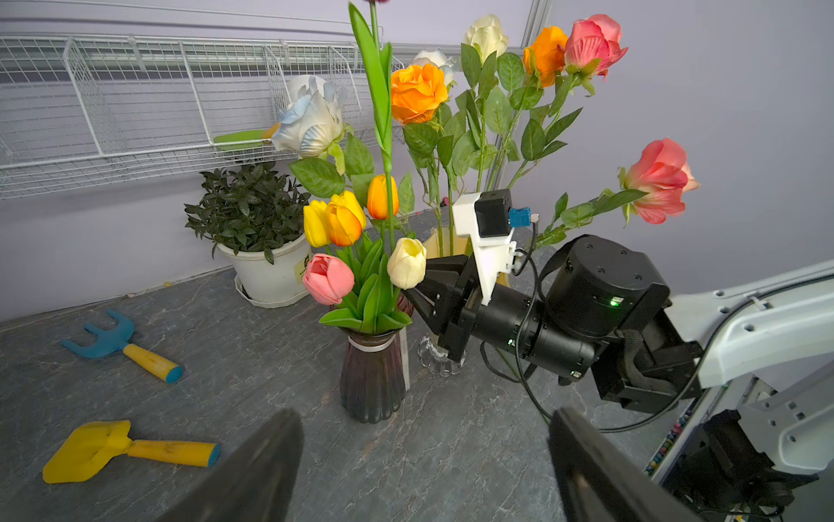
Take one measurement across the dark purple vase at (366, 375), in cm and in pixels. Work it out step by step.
Physical size: about 8.7 cm
Edge pixels: (341, 375), (403, 377)
Size in the image = sqrt((403 - 341)^2 + (377 - 375)^2) = 62 px
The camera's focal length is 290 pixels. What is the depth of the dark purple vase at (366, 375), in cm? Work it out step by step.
Depth = focal length * physical size / size in the image = 290 * 8.7 / 62 = 40.7 cm
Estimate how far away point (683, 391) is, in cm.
23.2
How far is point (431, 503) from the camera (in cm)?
38.8
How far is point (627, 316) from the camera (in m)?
0.23
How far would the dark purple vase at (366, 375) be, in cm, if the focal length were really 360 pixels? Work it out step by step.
Depth = focal length * physical size / size in the image = 360 * 8.7 / 62 = 50.5 cm
